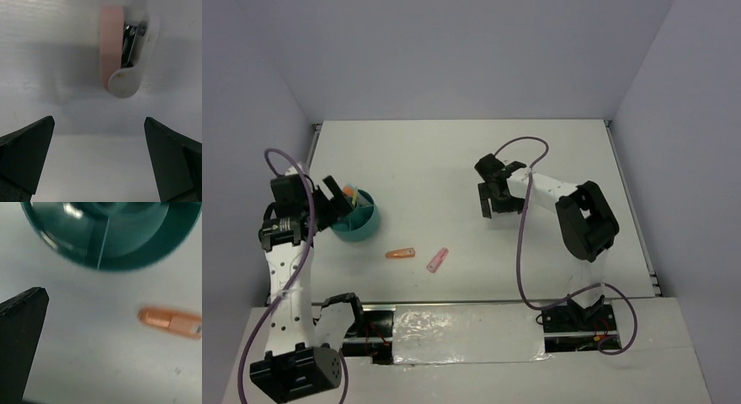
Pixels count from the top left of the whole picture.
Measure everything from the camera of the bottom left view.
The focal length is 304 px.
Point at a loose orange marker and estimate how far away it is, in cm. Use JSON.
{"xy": [171, 322], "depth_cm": 35.8}
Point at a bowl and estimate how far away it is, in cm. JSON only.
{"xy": [188, 216], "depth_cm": 26.9}
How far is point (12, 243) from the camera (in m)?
0.305
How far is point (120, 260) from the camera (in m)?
0.280
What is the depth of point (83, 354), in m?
0.345
